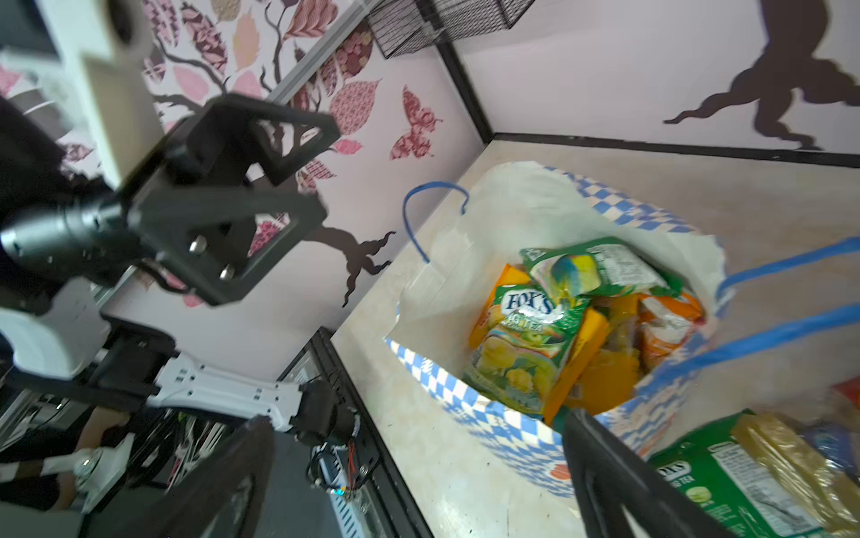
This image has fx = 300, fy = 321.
> Given the wrist camera frame, should the end effector be moved up or down to point directly at the green packet at (x=725, y=475)?
down
> Estimate how far the green packet at (x=725, y=475) sits to the left or right of the gripper tips. Give it in centimeters. A rough figure will do. Write numbers in words.
right by twenty-nine centimetres
> fingertips to the green packet at (x=725, y=475), forward component along the tool axis only, in centimeters? A rough figure will do. Write numbers in words.
eleven centimetres
